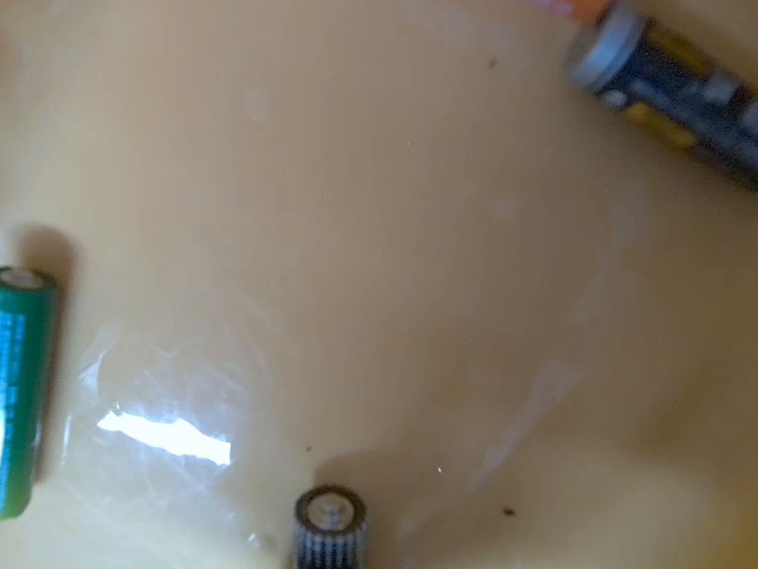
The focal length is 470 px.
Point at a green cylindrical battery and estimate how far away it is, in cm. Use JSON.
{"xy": [21, 292], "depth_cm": 7.0}
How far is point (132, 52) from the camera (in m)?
0.07
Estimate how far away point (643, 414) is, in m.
0.08
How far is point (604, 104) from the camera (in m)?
0.07
